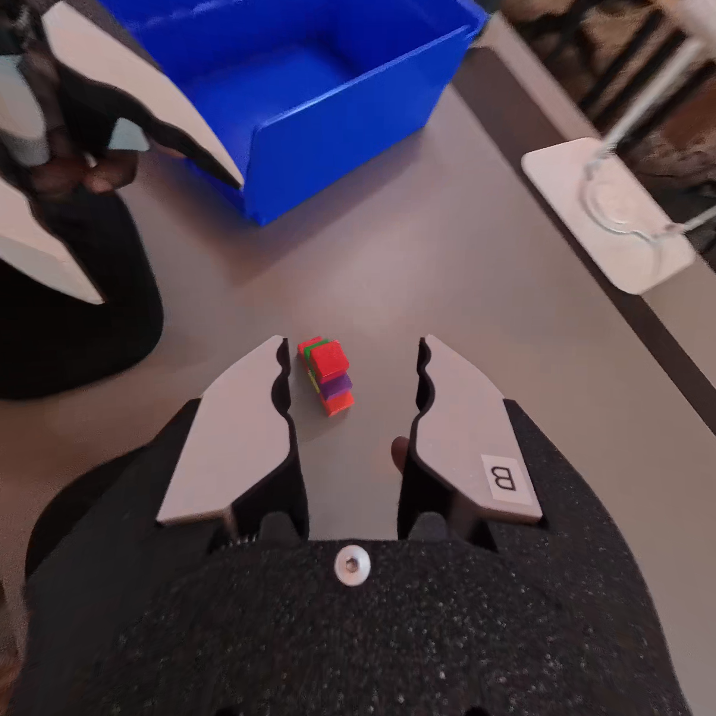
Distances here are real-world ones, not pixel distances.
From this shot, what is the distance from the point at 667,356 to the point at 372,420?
34.8 cm

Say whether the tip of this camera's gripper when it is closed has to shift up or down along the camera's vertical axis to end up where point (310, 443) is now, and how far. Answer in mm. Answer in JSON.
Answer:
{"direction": "down", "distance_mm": 75}

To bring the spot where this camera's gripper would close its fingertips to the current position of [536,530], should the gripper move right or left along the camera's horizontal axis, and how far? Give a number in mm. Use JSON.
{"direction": "right", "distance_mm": 37}

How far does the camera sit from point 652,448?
0.960ft

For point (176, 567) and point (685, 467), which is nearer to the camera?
point (176, 567)

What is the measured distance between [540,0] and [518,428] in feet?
10.92

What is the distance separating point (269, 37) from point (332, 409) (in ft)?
1.43

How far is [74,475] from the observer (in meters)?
0.20

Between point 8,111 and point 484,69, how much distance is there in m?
0.56

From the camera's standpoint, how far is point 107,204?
245mm

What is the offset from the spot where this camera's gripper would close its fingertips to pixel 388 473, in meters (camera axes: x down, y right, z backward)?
(0.100, 0.025, -0.093)

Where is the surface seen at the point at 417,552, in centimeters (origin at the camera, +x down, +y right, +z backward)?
(3.4, 1.0, -5.2)

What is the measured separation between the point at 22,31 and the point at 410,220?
282 millimetres

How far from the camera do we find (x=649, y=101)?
33.4 cm

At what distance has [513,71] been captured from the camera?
457mm

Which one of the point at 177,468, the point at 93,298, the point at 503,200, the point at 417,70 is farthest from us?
the point at 503,200

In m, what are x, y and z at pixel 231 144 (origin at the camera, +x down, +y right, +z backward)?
(-0.218, -0.130, -0.307)

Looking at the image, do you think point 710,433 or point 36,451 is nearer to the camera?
point 36,451

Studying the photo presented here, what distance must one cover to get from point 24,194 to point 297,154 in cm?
17.6

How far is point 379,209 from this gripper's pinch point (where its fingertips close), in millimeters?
234

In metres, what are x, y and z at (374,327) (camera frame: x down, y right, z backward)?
(-0.028, 0.015, -0.277)

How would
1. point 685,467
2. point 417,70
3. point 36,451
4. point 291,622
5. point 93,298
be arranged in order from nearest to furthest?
point 291,622 → point 93,298 → point 36,451 → point 417,70 → point 685,467

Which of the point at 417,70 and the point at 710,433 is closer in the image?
the point at 417,70

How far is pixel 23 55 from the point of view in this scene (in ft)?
0.44

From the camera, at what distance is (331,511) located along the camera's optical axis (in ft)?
0.73

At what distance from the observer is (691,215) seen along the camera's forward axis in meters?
1.58

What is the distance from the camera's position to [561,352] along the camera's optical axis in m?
0.31
